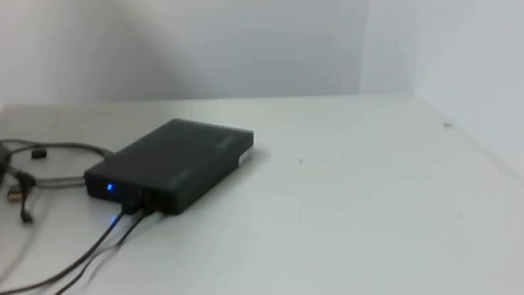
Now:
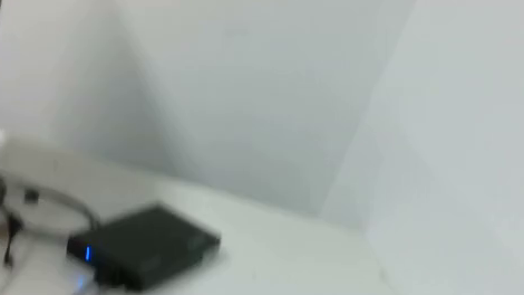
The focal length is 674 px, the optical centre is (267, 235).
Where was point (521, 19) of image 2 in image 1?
out of view
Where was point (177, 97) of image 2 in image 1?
[166, 13]
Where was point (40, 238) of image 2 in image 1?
[58, 190]
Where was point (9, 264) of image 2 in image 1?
[28, 222]
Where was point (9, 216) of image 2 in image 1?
[18, 177]
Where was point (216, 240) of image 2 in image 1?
[249, 136]
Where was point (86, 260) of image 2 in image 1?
[110, 198]
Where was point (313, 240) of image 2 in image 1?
[359, 114]
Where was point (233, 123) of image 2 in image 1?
[234, 22]
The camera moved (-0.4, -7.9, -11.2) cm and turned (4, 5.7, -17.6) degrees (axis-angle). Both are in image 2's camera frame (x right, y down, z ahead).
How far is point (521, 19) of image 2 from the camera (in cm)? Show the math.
In image 1: out of view, so can't triangulate
Depth ≈ 83.0 cm
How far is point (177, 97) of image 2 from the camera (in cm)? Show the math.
In image 1: (166, 13)
Lens distortion: small
Corrected for the turn = (166, 13) rotated by (-4, -5.7, 17.6) degrees = (165, 31)
Shift in y = 31 − 97 = -66 px
Pixels from centre = 31 − 235 = -204 px
Depth = (focal length × move down − pixels from centre × move ahead) ÷ shift = (674 × (-7.9) − (-204) × (-11.2)) ÷ (-66) = (-5324.6 − 2284.8) ÷ (-66) = -7609.4 ÷ (-66) = 115.3 cm
